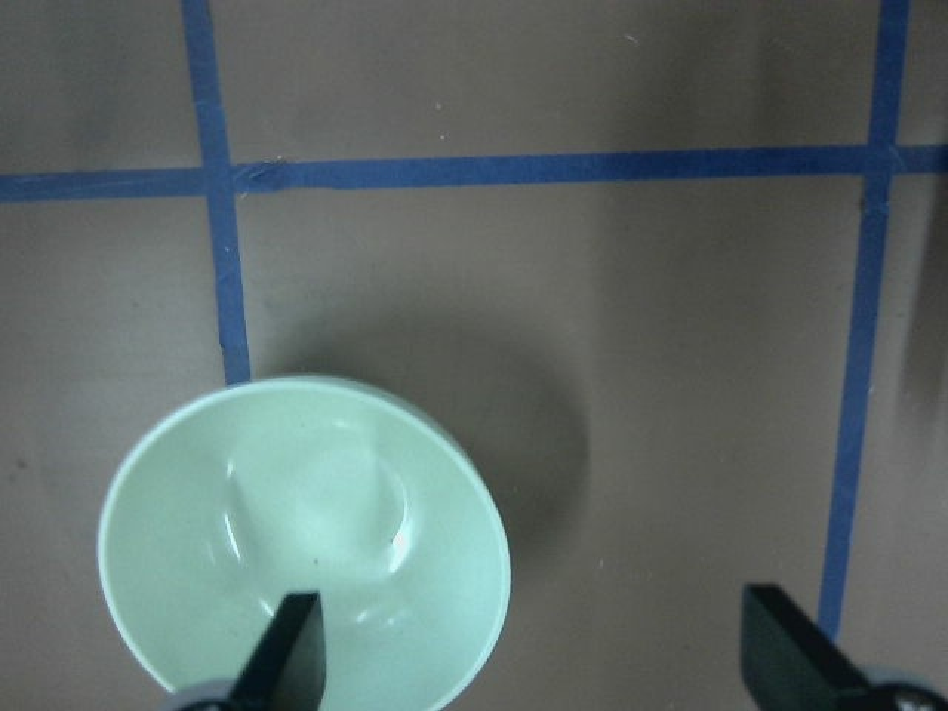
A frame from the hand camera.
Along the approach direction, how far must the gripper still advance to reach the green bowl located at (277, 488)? 11.2 cm
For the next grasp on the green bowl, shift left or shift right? left
